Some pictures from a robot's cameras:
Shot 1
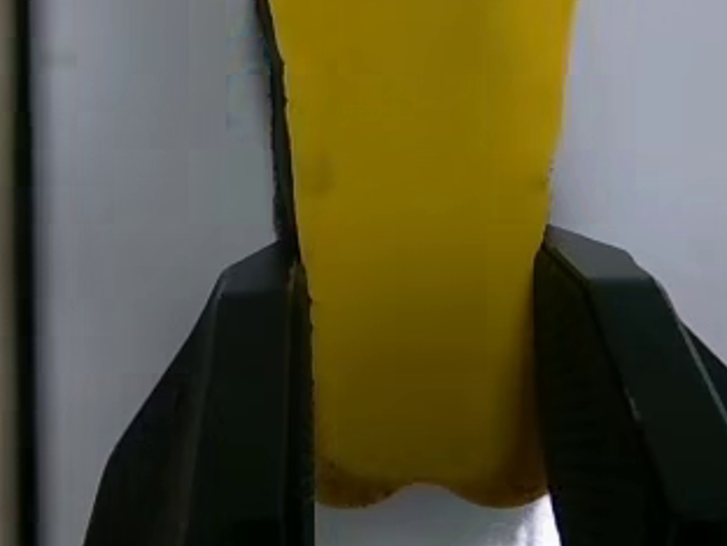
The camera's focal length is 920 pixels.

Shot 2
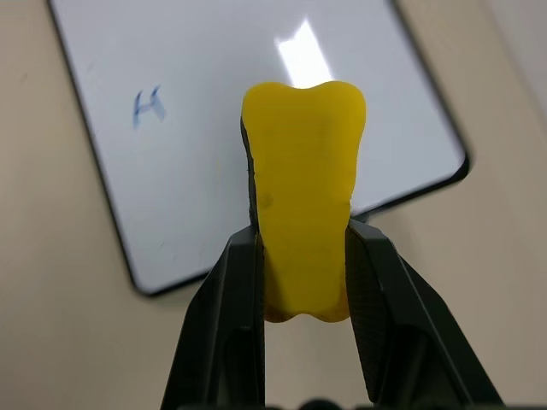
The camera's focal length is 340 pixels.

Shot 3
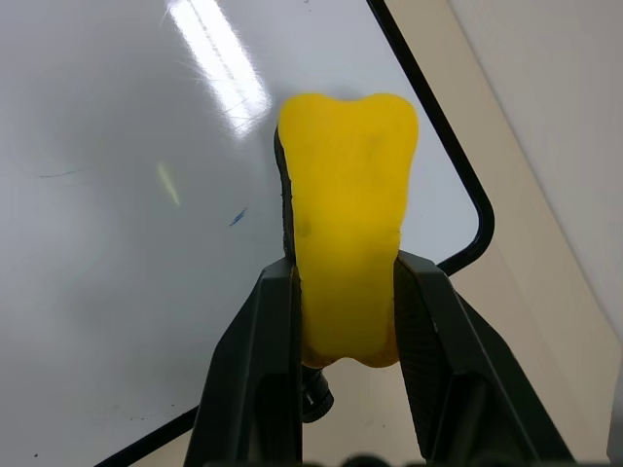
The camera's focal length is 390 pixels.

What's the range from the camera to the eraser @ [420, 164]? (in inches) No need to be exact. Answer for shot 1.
3 in

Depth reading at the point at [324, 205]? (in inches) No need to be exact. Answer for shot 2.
4 in

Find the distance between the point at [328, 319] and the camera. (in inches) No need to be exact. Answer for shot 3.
4 in

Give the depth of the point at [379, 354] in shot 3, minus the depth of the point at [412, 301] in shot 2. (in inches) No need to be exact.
1 in

